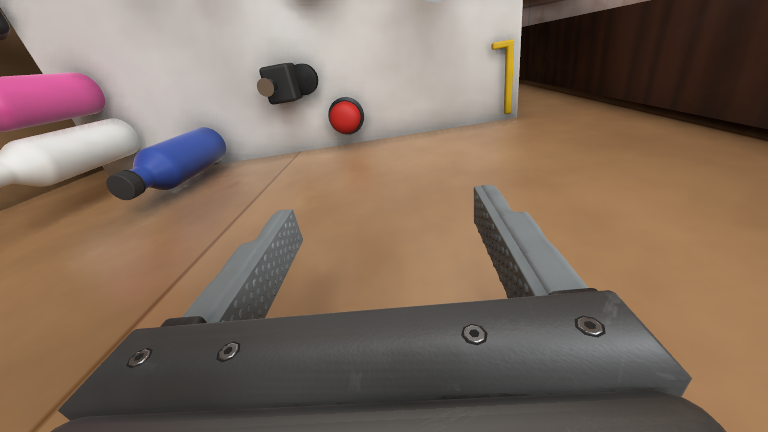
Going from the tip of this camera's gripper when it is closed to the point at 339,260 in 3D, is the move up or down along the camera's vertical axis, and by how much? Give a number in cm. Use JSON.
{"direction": "down", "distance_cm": 3.5}

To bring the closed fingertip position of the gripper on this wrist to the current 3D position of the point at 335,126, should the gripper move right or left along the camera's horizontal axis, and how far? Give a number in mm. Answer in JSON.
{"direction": "left", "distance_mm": 83}

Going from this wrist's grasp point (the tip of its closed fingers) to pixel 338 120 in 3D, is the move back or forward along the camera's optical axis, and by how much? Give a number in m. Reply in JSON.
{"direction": "forward", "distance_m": 0.350}

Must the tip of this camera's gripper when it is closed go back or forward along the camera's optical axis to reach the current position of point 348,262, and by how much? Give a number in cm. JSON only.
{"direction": "forward", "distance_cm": 7.4}

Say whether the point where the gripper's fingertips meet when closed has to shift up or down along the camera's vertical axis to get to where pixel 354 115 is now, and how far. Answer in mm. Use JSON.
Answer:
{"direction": "up", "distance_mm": 169}

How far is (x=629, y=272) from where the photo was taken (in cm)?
17.3

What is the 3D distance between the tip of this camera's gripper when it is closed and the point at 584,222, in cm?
16.7

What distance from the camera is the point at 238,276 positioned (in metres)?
0.107

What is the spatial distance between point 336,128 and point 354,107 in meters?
0.047

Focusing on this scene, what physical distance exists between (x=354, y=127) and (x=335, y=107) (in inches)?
1.76

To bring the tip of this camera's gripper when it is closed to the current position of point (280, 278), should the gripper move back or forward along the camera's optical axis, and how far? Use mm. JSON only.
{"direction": "back", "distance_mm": 23}

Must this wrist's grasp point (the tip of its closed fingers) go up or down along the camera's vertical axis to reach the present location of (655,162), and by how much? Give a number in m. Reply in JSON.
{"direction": "up", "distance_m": 0.052}

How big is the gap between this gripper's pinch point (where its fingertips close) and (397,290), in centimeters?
6.3

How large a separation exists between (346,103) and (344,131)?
0.046 metres

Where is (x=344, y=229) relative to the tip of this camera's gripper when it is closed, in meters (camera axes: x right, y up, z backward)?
(-0.036, -0.013, -0.120)

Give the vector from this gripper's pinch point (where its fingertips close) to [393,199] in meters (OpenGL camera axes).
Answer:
(0.010, 0.017, -0.159)

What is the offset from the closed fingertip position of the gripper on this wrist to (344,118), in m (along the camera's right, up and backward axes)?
(-0.066, 0.164, -0.348)

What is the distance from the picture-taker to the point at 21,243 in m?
0.377

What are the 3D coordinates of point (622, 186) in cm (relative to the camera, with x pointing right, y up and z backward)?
(20.9, 2.6, -25.9)

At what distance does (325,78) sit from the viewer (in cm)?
50.3
